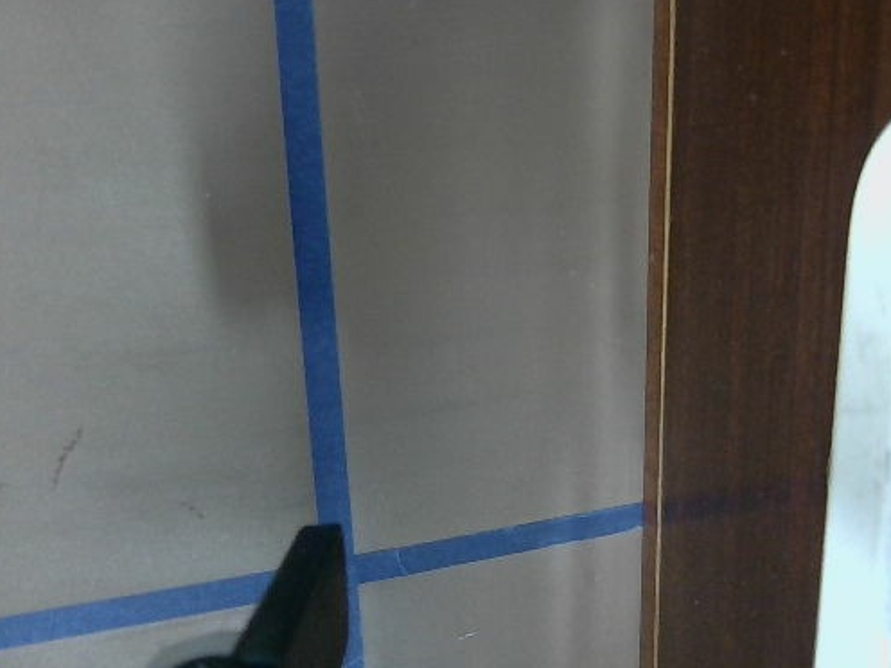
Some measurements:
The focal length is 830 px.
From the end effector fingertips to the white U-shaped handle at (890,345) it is 7.0 centimetres.
